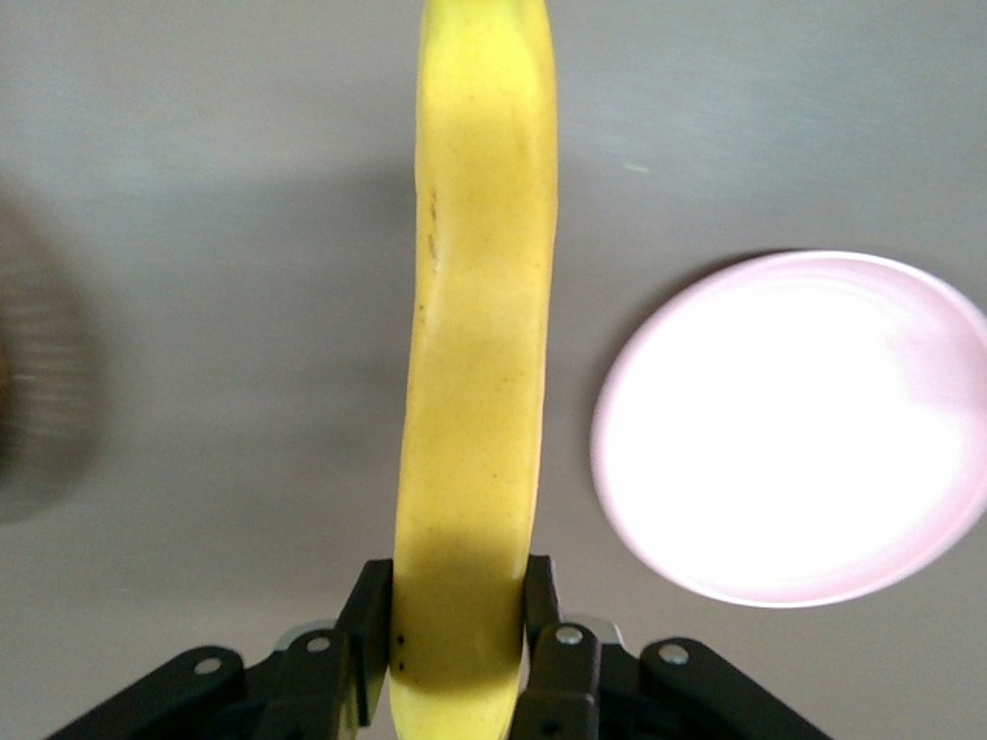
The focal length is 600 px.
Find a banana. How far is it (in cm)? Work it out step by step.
Pixel: (485, 147)
Edge pixels: (411, 366), (543, 373)
Size in pixels = √((543 - 411)² + (373 - 366)²) = 132 px
Actual size ≈ 3.2 cm
Depth = focal length × actual size / size in pixels = 600 × 3.2 / 132 = 14.5 cm
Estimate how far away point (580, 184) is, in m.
0.293
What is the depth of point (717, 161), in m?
0.284
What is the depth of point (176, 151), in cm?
30.7
